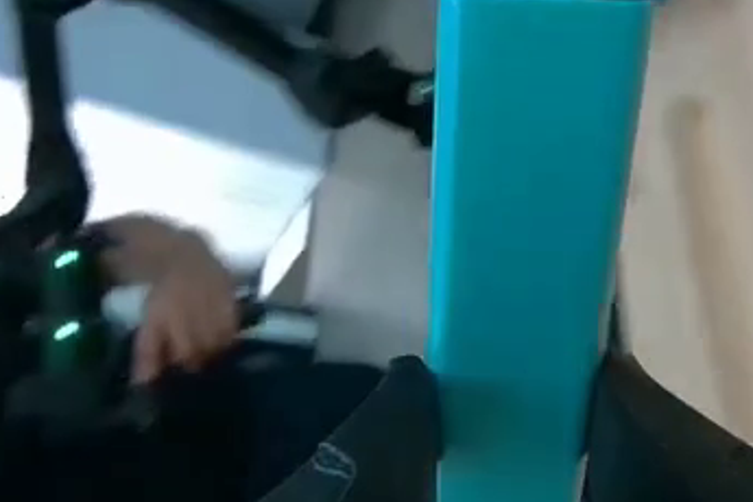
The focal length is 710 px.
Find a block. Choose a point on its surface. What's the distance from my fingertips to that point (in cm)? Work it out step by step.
Where the fingertips would meet: at (522, 394), depth ≈ 10.9 cm
Block: at (529, 232), depth ≈ 9.1 cm
Forward = object depth − fingertip depth = 9.1 − 10.9 = -1.8 cm
Right of the fingertips ≈ -0.1 cm
Down from the fingertips ≈ -2.4 cm
Straight-line distance = √(forward² + right² + down²) = √((-1.8)² + (-0.1)² + (-2.4)²) = 3.0 cm
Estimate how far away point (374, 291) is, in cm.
333.9
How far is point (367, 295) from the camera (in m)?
3.389
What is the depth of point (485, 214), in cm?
9.0
